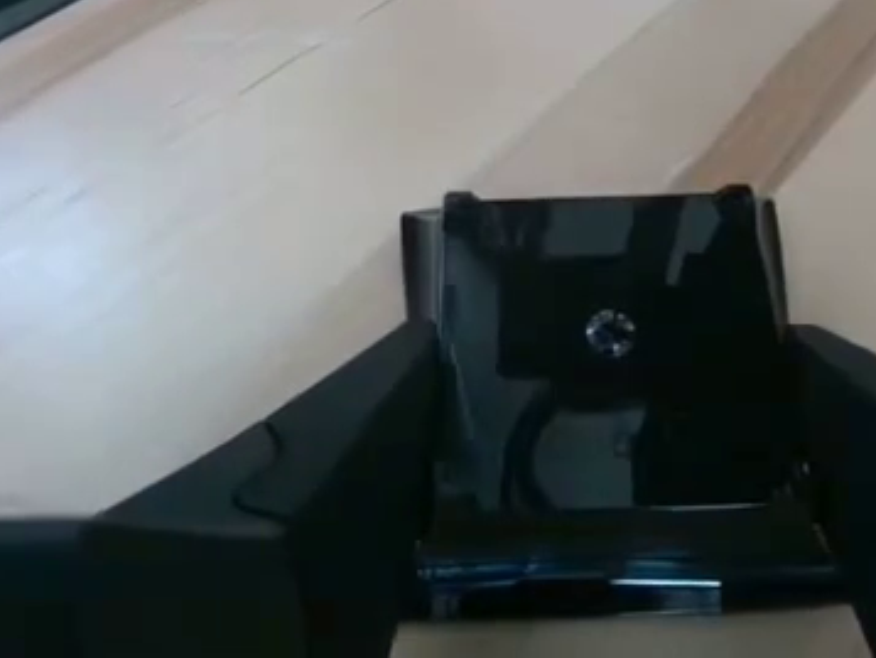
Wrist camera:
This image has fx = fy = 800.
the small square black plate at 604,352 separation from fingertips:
0.1 in
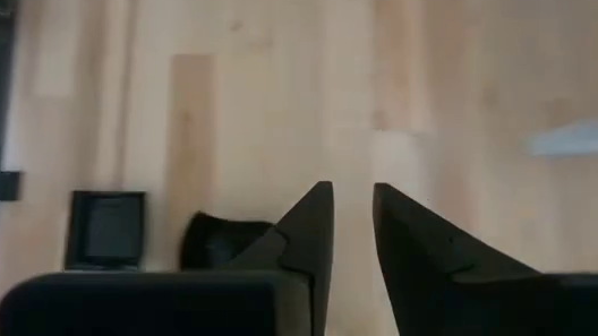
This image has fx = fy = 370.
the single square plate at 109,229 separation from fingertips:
10.5 in
